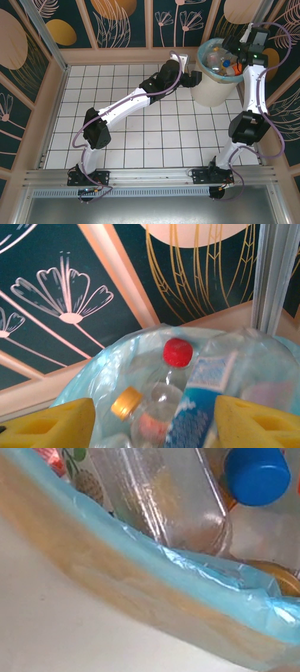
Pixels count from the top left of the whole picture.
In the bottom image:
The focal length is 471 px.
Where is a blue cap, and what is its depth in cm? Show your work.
Pixel: (257, 471)
Edge pixels: (226, 480), (286, 463)
Apparent span = sqrt((286 - 226)**2 + (480 - 463)**2) = 62 px
True span ~ 3.1 cm
Distance from the camera = focal length * true span / apparent span = 471 * 3.1 / 62 = 23.6 cm
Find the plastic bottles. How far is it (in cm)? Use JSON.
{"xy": [144, 461], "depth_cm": 22.0}
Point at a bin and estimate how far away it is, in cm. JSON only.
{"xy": [66, 669], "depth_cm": 22.1}
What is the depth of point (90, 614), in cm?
18.8
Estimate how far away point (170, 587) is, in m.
0.164
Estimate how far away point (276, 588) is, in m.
0.176
